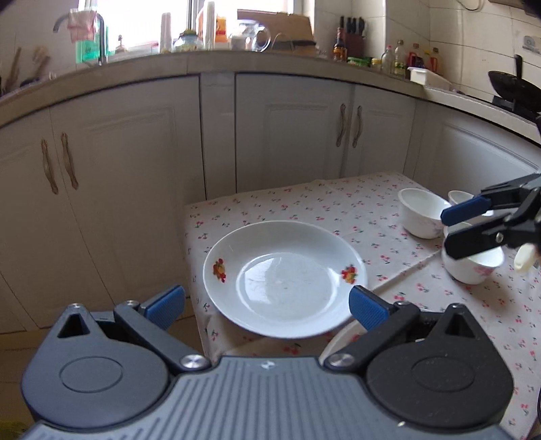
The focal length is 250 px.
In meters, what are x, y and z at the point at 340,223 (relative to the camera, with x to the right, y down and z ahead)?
(0.123, -0.006, 0.412)

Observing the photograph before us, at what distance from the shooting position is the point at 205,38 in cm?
77.9

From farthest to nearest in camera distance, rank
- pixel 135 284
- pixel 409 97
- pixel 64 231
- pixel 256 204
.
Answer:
pixel 409 97, pixel 135 284, pixel 64 231, pixel 256 204

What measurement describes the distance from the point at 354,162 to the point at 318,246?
2.034 feet

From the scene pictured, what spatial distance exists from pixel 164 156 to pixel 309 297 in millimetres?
489

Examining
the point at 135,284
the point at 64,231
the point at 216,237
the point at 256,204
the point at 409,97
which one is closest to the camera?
the point at 216,237

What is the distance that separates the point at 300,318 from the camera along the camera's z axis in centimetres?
25.5

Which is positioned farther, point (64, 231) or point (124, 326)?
point (64, 231)

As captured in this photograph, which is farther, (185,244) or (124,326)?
(185,244)

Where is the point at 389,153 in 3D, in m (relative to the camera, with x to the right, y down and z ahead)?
(0.488, -0.296, 0.899)

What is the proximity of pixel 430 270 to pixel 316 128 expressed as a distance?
553mm

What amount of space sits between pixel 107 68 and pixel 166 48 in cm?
52.9

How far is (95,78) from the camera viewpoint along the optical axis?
36.0 cm

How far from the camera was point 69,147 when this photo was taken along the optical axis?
43.5 cm

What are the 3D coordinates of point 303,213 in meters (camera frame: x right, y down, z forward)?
(0.063, -0.025, 0.438)

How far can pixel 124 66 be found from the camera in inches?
14.82

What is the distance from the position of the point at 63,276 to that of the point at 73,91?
0.54 meters

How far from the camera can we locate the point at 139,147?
1.723 ft

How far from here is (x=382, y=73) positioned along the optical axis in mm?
635

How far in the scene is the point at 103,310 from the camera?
0.70 metres

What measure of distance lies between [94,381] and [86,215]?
0.66 meters

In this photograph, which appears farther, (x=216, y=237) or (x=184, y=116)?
(x=184, y=116)

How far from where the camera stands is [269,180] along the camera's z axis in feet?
2.44
